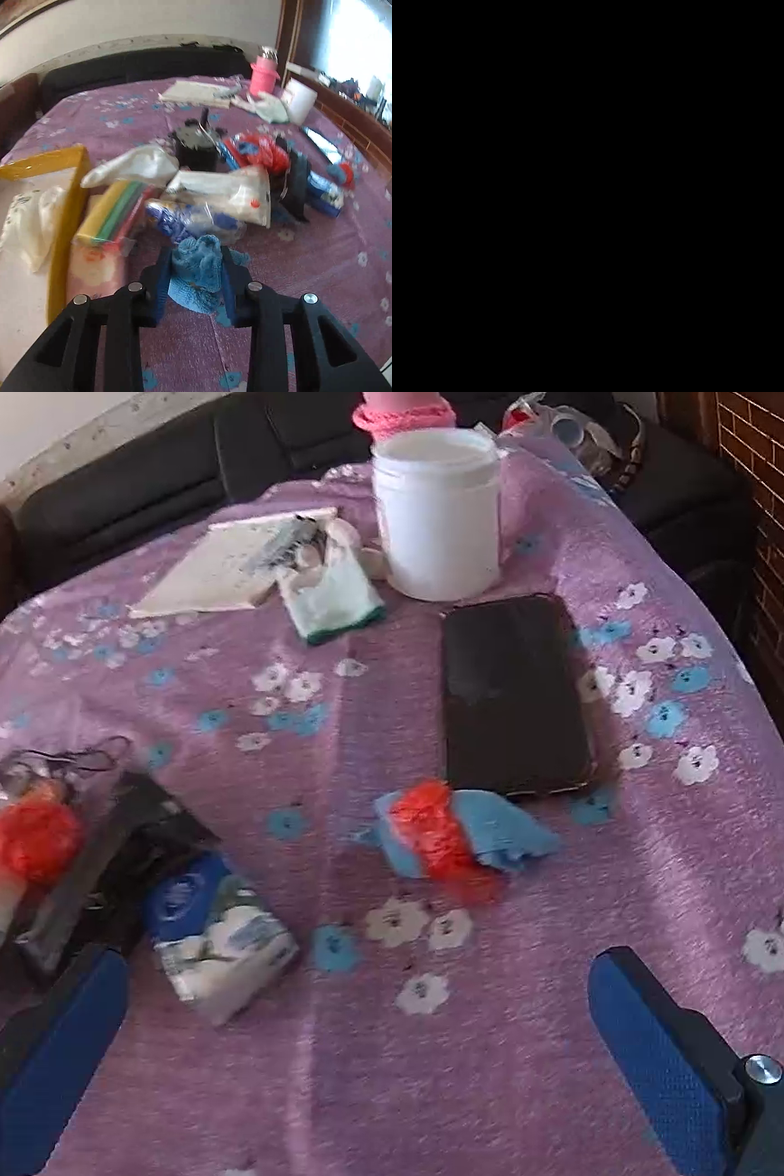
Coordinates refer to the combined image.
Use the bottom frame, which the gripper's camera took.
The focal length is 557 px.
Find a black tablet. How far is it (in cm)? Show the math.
Location: (511, 695)
Opposite edges: (442, 706), (579, 690)
Apparent span = sqrt((579 - 442)^2 + (706 - 690)^2) = 138 px
True span ≈ 7.5 cm
Depth = focal length * true span / apparent span = 557 * 7.5 / 138 = 30.3 cm
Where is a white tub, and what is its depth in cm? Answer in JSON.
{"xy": [440, 516], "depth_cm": 31.8}
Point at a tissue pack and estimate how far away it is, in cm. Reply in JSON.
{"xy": [222, 940], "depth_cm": 22.6}
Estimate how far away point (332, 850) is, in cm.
26.9
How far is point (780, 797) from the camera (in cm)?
18.4
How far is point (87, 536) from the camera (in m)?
1.480
